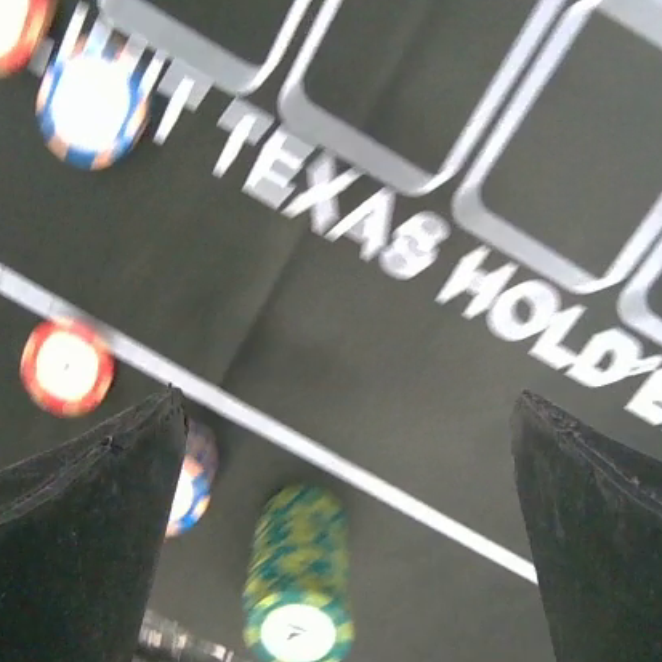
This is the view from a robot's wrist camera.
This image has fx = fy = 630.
Width-wise, the blue-white chip near (92, 100) comes in at 41 mm.
